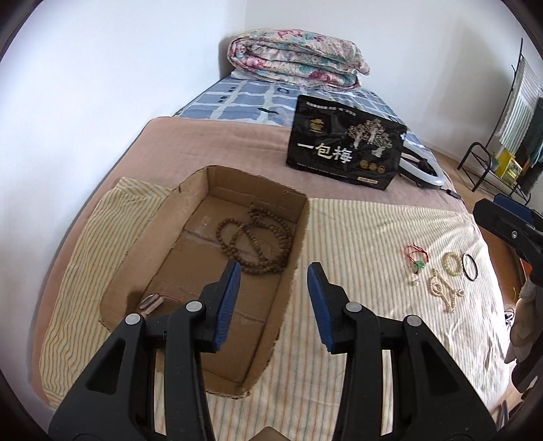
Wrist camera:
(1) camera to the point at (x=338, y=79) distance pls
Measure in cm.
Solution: 91.2 centimeters
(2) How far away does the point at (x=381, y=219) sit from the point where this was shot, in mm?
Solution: 356 millimeters
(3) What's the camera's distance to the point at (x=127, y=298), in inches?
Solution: 7.3 inches
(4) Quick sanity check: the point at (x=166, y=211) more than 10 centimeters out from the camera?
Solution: Yep
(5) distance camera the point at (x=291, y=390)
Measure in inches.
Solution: 6.8 inches
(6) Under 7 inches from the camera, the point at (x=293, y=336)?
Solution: Nope
